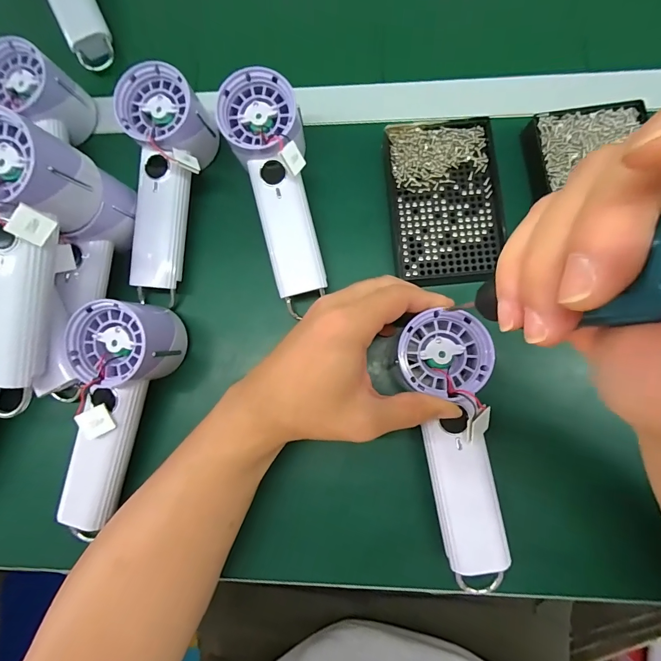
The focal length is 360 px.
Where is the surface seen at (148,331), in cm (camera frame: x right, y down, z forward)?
(-13.0, 0.1, 25.5)

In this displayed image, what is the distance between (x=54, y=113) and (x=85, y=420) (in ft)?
0.886

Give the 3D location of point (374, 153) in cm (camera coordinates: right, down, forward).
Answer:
(4.1, -16.4, 33.2)

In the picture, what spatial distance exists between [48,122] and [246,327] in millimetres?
247

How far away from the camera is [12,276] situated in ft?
0.772

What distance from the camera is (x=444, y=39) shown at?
27.24 inches

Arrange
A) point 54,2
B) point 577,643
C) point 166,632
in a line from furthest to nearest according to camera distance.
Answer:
point 577,643
point 54,2
point 166,632

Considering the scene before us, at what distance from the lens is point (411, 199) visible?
305 mm

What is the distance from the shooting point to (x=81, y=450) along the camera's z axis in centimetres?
26.8

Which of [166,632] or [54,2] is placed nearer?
[166,632]

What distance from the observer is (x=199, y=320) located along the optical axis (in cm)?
33.8

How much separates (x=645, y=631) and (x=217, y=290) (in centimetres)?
78.0

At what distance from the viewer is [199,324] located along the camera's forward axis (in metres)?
0.339

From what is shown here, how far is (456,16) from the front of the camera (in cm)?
66.0

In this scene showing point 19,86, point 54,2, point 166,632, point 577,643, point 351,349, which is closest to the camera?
point 351,349

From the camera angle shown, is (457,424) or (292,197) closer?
(457,424)

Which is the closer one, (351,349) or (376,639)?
(351,349)

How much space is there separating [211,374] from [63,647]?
0.678 feet

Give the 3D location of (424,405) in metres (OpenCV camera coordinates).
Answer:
(0.060, 0.048, 0.227)

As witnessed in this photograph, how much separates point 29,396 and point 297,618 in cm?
37.9

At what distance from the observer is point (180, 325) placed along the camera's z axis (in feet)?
0.988

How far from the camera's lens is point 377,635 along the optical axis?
34.5cm

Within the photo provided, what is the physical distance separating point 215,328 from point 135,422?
0.359ft
